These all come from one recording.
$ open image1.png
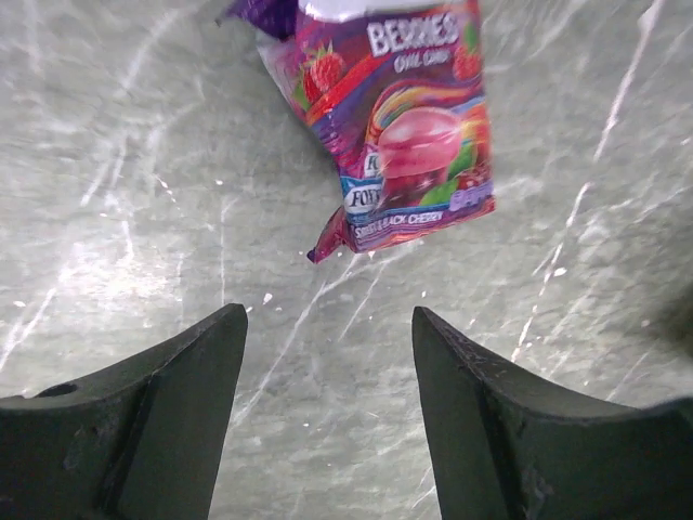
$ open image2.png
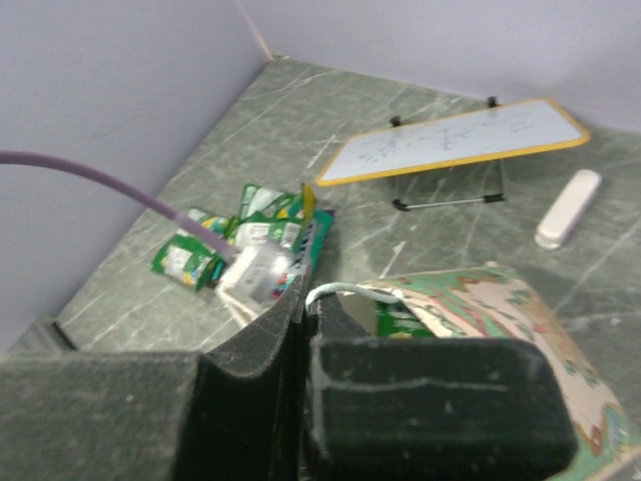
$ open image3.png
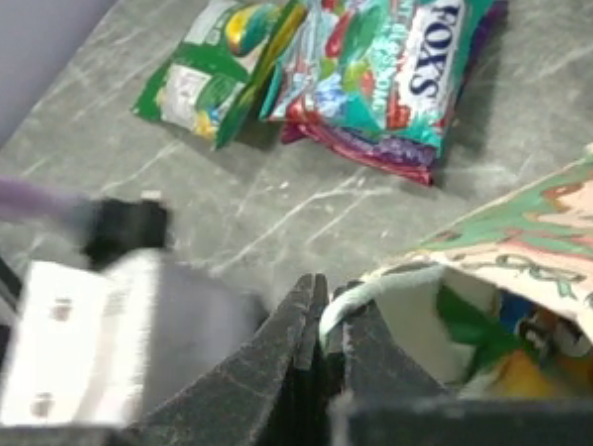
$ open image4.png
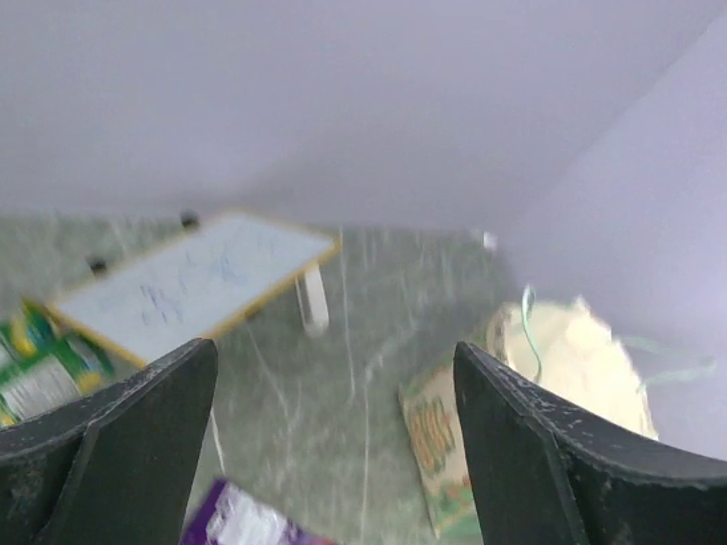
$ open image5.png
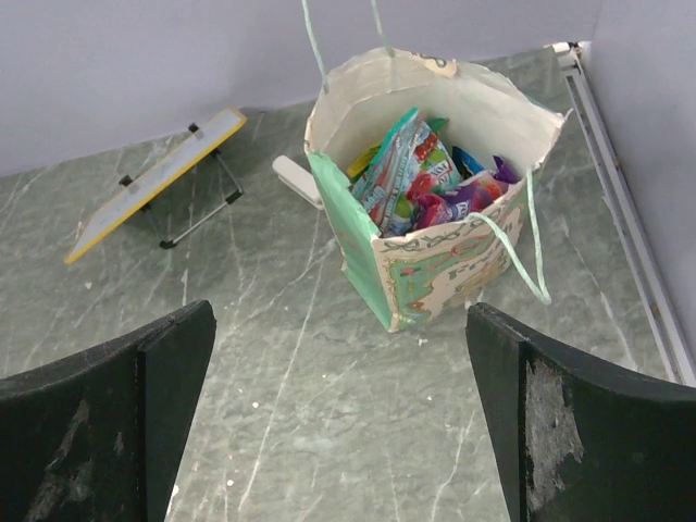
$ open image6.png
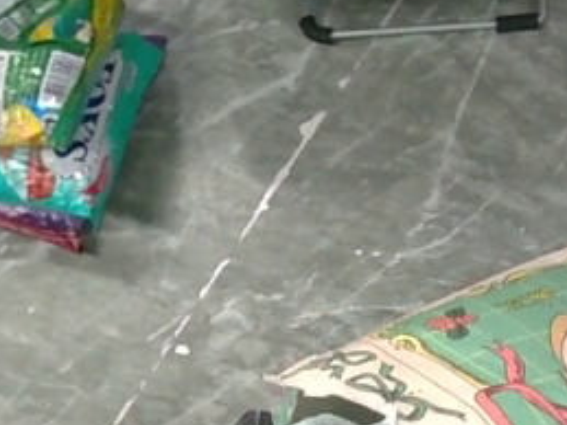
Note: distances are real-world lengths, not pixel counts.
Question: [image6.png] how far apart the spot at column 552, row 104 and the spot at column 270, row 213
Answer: About 18.6 centimetres

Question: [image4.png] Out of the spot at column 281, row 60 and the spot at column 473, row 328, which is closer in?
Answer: The spot at column 281, row 60

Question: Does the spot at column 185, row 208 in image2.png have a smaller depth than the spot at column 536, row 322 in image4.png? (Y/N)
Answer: N

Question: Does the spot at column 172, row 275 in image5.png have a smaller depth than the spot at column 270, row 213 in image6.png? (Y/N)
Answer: N

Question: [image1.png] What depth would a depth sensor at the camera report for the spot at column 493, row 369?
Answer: About 8.8 centimetres

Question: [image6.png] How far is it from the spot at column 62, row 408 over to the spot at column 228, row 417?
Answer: About 10.5 centimetres

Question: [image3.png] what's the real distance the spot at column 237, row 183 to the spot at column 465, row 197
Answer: About 19.6 centimetres

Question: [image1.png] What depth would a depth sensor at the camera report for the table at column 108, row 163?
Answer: About 20.2 centimetres

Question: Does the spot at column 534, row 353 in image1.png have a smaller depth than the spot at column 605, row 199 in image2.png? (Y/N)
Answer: Y

